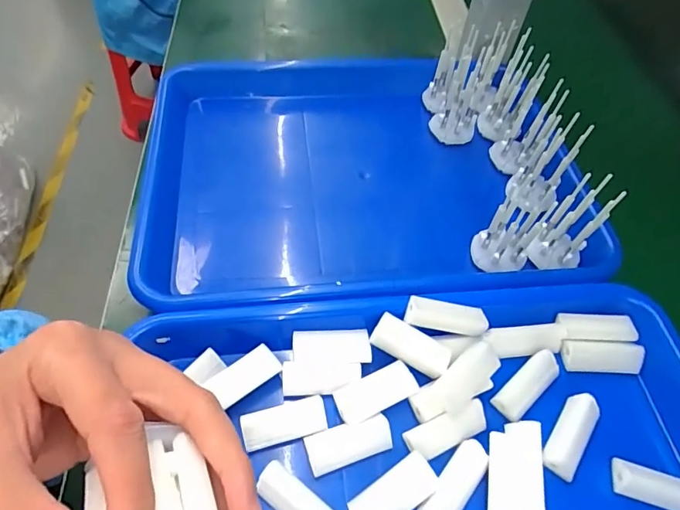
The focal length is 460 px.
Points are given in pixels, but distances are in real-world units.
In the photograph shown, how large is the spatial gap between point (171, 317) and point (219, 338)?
0.098 ft

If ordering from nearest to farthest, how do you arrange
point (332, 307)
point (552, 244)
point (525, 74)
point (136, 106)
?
1. point (332, 307)
2. point (552, 244)
3. point (525, 74)
4. point (136, 106)

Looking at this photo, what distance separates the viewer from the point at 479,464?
0.796ft

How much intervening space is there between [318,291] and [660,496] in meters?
0.213

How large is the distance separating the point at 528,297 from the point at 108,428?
244 millimetres

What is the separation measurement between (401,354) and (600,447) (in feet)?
0.402

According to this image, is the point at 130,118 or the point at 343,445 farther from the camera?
the point at 130,118

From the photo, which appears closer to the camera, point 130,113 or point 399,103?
point 399,103

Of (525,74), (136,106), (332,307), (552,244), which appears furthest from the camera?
(136,106)

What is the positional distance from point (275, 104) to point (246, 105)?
0.085 feet

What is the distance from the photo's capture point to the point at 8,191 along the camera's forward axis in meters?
1.142

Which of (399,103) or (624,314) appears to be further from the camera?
(399,103)

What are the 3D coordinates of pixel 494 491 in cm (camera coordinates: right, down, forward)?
(7.8, 11.9, 23.3)

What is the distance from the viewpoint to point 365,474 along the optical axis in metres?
0.249

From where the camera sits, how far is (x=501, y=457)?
0.795 ft

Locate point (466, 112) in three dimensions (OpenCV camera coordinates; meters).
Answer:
(0.108, -0.122, 0.395)

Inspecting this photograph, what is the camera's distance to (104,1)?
1100 millimetres

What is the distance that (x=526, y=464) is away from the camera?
9.45 inches

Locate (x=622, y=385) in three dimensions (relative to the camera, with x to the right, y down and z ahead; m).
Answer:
(0.173, 0.080, 0.283)

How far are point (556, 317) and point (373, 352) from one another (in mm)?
121

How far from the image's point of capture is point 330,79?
1.390 ft

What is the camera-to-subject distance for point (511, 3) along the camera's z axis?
1.333ft

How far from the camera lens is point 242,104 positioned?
0.423 meters
